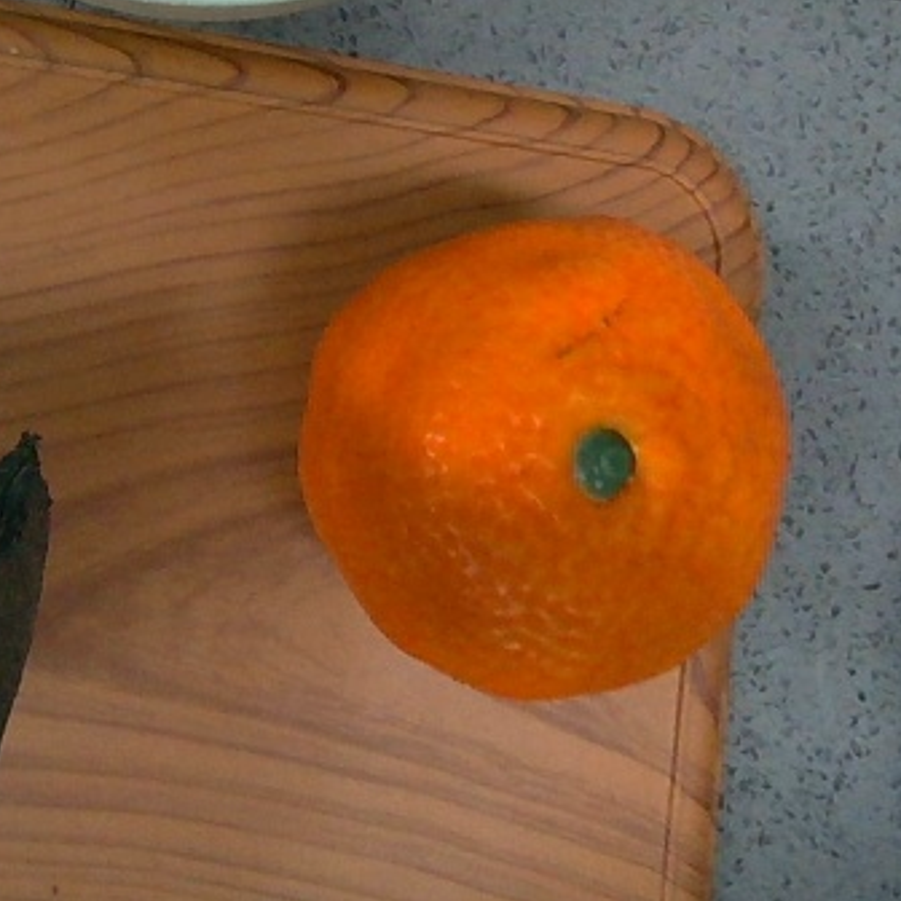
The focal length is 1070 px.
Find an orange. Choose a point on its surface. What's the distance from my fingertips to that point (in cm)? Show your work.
Where the fingertips would meet: at (493, 495), depth ≈ 10.2 cm
Orange: at (545, 454), depth ≈ 13.5 cm
Forward = object depth - fingertip depth = 13.5 - 10.2 = 3.3 cm
Right of the fingertips ≈ 1.0 cm
Down from the fingertips ≈ 0.1 cm
Distance = √(forward² + right² + down²) = √(3.3² + 1.0² + 0.1²) = 3.4 cm
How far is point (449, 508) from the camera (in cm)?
13.4
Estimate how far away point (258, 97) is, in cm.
20.1
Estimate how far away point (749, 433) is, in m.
0.144
